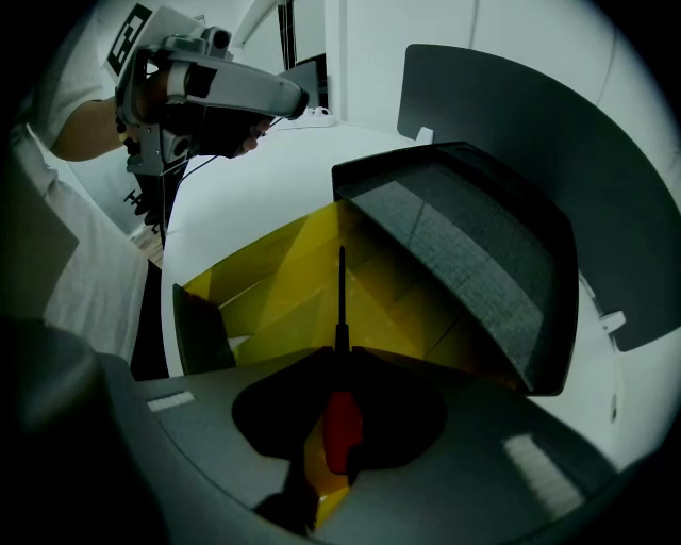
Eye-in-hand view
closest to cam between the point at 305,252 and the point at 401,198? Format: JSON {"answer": "point at 401,198"}
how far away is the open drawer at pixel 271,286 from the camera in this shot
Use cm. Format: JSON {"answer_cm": 14.4}
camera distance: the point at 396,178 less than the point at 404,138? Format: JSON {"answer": true}
